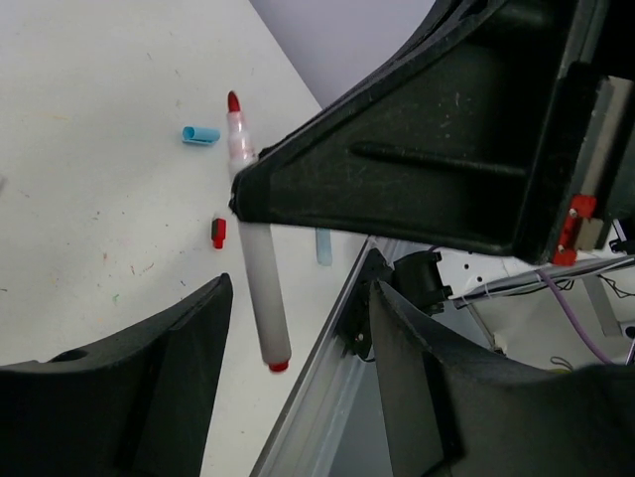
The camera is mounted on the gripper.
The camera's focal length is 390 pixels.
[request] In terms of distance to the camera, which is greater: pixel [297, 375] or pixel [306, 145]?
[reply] pixel [297, 375]
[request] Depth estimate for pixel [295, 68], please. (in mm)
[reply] 733
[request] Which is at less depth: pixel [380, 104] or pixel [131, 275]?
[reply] pixel [380, 104]
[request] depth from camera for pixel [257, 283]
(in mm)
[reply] 118
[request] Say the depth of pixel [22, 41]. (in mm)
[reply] 354
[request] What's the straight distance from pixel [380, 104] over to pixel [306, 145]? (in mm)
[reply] 23
